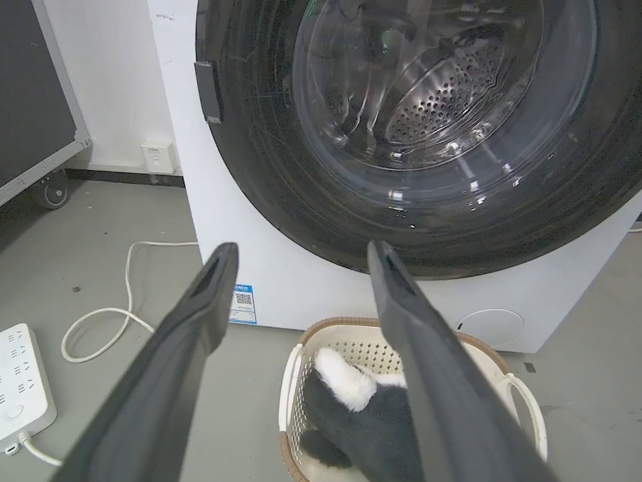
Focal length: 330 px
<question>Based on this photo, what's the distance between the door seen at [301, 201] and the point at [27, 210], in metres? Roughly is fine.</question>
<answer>1.07</answer>
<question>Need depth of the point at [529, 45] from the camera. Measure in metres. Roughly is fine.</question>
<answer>0.34</answer>
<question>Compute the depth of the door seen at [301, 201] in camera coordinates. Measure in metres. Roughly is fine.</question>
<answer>0.41</answer>
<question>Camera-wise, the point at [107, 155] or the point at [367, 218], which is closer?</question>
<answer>point at [367, 218]</answer>
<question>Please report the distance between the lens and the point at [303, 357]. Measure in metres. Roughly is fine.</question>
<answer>0.46</answer>
